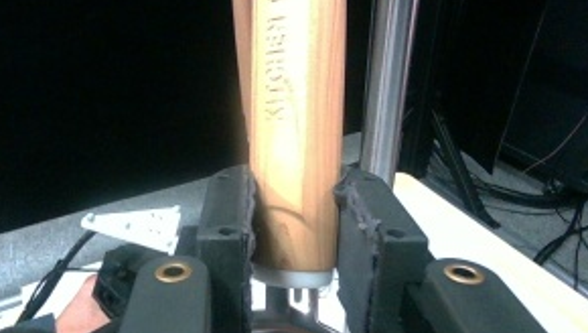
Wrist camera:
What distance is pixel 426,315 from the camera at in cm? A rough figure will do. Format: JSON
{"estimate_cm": 7}
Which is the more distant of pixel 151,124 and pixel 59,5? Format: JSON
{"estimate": "pixel 151,124"}
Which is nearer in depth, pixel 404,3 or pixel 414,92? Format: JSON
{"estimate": "pixel 404,3"}
